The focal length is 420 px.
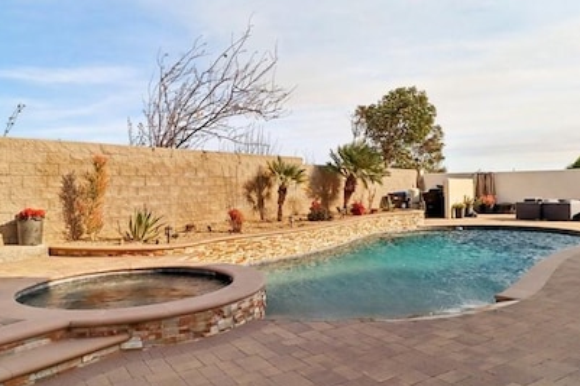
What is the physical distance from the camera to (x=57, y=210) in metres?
8.76

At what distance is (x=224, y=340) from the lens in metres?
4.21

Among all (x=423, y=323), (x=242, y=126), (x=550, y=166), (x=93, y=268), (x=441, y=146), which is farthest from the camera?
(x=441, y=146)

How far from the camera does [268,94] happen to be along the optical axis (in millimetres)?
15335

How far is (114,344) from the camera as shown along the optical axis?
153 inches

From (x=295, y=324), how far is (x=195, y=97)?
42.0 feet

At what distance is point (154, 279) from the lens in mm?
6445

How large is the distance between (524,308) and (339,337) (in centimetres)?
242

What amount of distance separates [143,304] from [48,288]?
1.77 m

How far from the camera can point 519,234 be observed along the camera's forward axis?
1363 cm

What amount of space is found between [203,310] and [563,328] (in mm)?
3641

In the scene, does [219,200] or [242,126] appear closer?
[219,200]

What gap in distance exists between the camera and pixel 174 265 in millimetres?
6931

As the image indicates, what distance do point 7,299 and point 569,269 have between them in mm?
8075

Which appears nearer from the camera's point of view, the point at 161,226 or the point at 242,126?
the point at 161,226

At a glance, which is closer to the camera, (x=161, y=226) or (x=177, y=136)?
(x=161, y=226)

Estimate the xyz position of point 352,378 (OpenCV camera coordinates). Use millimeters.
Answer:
(478, 1441, 3320)

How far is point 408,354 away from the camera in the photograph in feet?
12.2

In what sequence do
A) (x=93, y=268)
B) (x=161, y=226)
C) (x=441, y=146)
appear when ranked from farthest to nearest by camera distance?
(x=441, y=146)
(x=161, y=226)
(x=93, y=268)

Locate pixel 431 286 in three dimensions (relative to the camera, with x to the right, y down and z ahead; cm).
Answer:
(249, 166, 756)

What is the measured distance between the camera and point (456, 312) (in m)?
4.99

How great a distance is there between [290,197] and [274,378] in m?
11.1

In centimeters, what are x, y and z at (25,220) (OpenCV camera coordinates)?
(-502, 52, 788)
